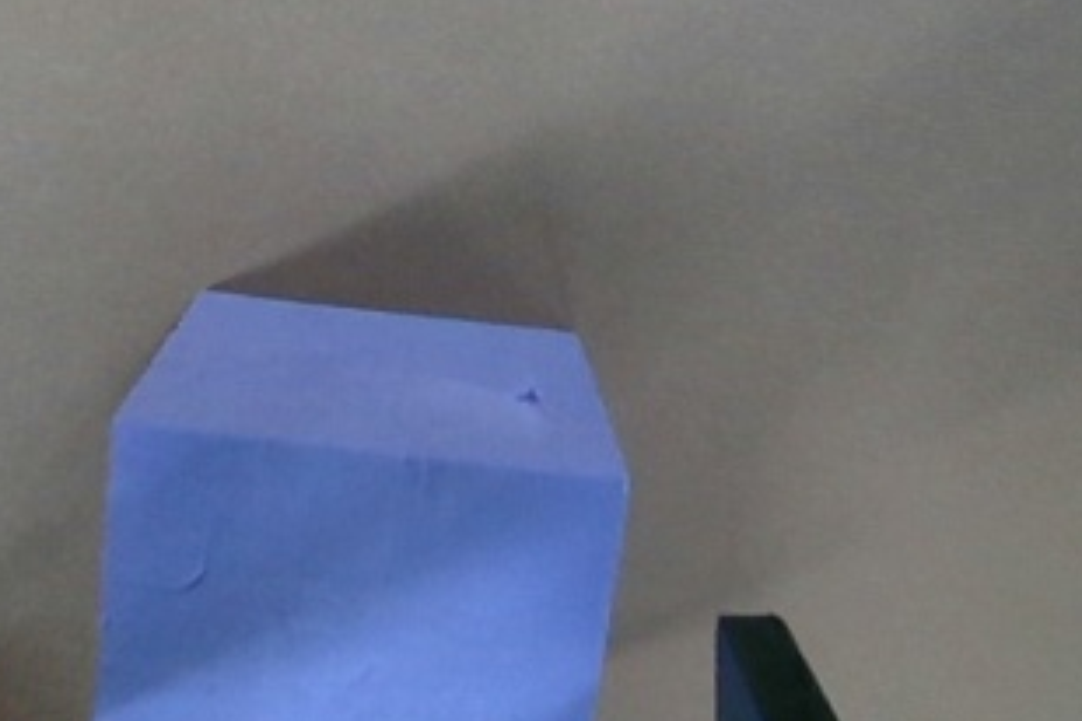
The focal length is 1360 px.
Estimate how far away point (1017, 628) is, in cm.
22.0
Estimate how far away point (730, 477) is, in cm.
21.6
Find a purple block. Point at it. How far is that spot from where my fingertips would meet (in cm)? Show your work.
Where the fingertips would meet: pixel (349, 653), depth ~ 16.4 cm
Purple block: pixel (365, 530), depth ~ 15.6 cm
Forward = object depth - fingertip depth = 15.6 - 16.4 = -0.8 cm
Right of the fingertips ~ 0.2 cm
Down from the fingertips ~ -1.7 cm
Straight-line distance = sqrt(forward**2 + right**2 + down**2) = sqrt((-0.8)**2 + 0.2**2 + (-1.7)**2) = 1.9 cm
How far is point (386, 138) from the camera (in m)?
0.208
